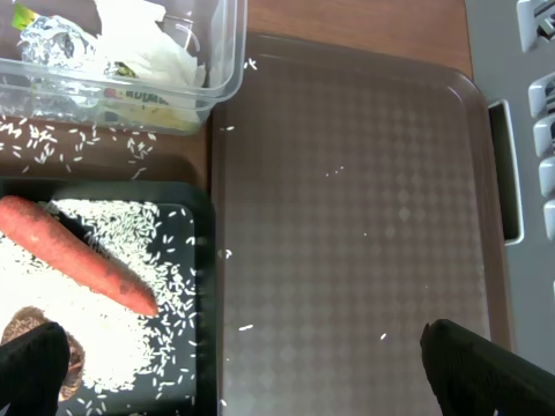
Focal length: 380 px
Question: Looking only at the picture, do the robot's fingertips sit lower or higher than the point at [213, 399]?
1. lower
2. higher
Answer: 2. higher

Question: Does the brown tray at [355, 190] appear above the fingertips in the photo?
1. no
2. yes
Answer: 2. yes

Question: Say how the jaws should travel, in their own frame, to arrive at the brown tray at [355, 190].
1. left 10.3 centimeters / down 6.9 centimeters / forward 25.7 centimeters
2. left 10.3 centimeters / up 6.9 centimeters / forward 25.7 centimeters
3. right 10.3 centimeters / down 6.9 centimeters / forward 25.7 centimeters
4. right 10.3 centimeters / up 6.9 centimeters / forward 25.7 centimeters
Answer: 3. right 10.3 centimeters / down 6.9 centimeters / forward 25.7 centimeters

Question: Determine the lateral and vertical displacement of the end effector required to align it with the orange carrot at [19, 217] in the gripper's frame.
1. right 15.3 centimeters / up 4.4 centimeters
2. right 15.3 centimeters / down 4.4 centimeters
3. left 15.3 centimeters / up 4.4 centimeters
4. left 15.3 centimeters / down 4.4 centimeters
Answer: 4. left 15.3 centimeters / down 4.4 centimeters

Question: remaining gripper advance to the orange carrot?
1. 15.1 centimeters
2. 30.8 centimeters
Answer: 1. 15.1 centimeters

